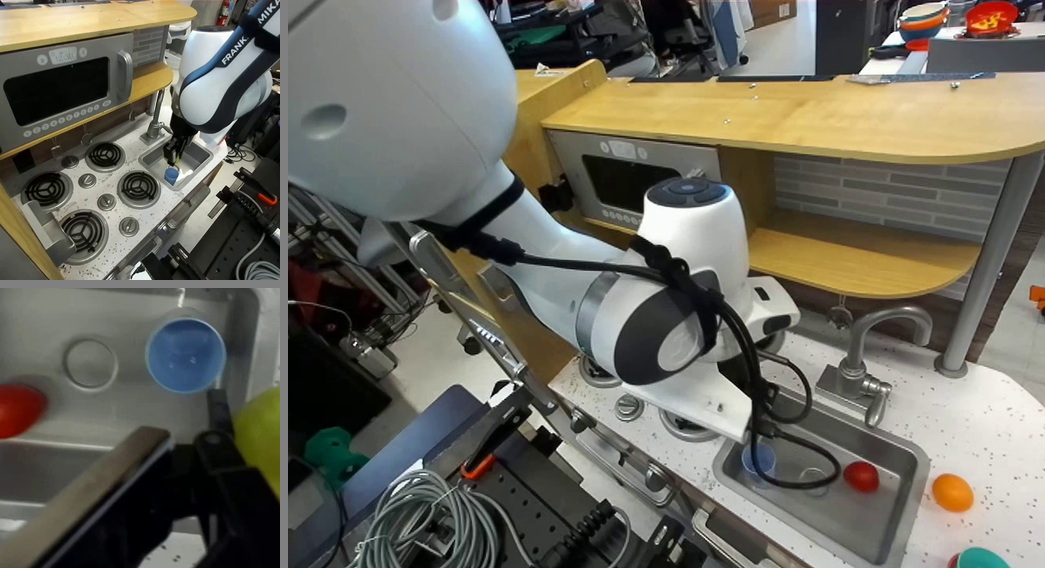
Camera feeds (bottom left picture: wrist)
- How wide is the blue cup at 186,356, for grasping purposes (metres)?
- 0.050 m
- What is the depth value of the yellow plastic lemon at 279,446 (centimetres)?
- 14.4 cm
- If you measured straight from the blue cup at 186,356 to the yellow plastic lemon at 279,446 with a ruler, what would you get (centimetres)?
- 13.2 cm
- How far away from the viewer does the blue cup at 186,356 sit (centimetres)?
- 26.7 cm
